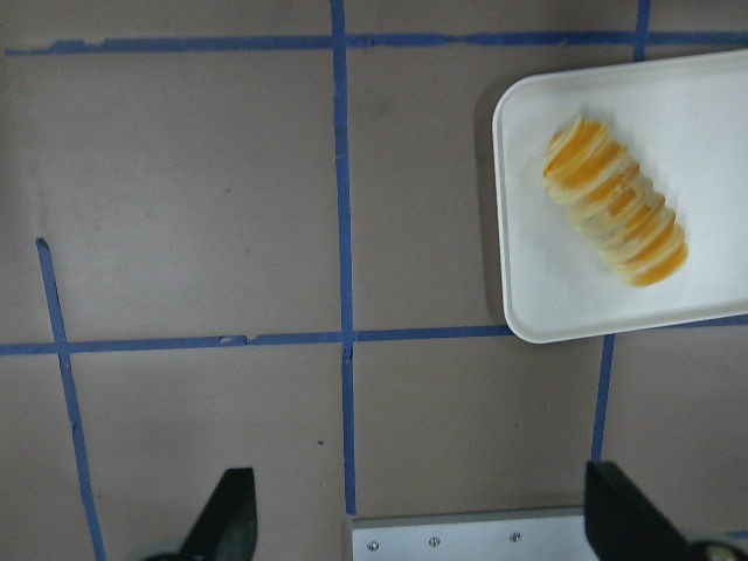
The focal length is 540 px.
How far left or right of the fingertips is the tray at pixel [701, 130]? I need it in centimetres. Just the number. Count right as positive.
Answer:
+25.6
For alignment with the tray, how much vertical motion in the tool frame does the gripper need? I need it in centimetres. Just the number. Positive means up.
Answer:
+14.9
How far ahead along the tool axis is the tray from the TCP? I need it in centimetres. Just the number.
Answer:
30.7
